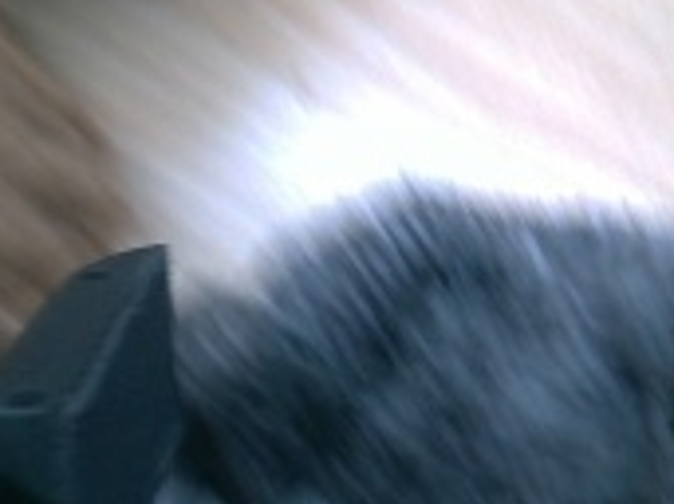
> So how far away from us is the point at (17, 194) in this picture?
6 inches.
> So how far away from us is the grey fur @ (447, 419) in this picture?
6 inches.
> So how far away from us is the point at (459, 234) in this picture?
7 inches.
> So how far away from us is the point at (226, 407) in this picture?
6 inches.
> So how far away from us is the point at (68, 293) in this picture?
4 inches.
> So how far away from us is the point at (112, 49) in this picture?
7 inches.
